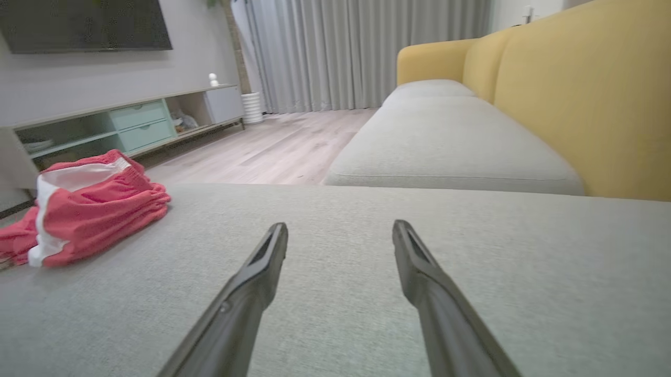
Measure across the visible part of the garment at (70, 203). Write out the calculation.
True size ≈ 12.7 cm
Edges: (50, 167), (98, 252)
Size in pixels = √((98 − 50)² + (252 − 167)²) = 98 px
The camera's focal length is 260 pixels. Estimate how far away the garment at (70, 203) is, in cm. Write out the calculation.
Depth = focal length × true size / size in pixels = 260 × 12.7 / 98 = 33.7 cm
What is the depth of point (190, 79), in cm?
266.3
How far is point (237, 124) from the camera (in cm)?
331.3
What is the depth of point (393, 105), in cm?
128.1
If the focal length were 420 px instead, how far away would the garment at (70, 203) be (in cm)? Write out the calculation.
Depth = focal length × true size / size in pixels = 420 × 12.7 / 98 = 54.4 cm
